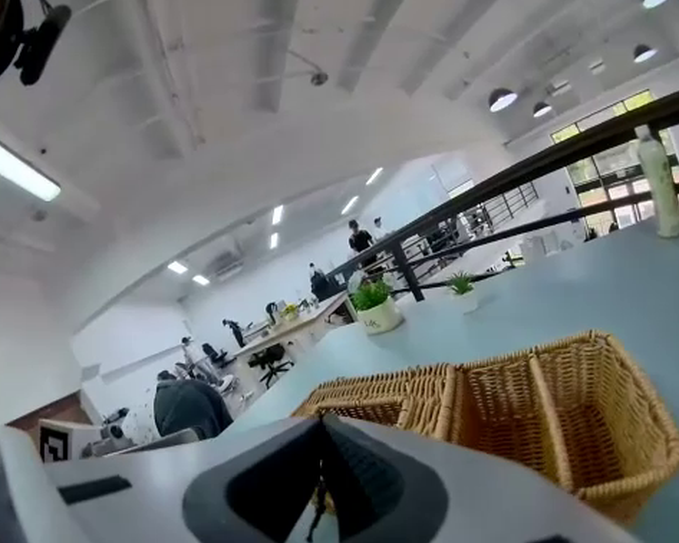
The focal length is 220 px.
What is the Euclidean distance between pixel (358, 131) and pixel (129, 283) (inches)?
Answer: Approximately 154.9 inches.
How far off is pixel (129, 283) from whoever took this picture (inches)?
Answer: The camera is 76.2 inches from pixel (129, 283).
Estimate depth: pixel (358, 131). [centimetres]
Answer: Depth: 339.1 centimetres.
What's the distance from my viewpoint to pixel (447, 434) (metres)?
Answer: It's 0.108 metres away.
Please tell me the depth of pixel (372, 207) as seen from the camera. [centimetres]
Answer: I'd say 606.0 centimetres.
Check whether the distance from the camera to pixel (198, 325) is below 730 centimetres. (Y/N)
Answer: Y
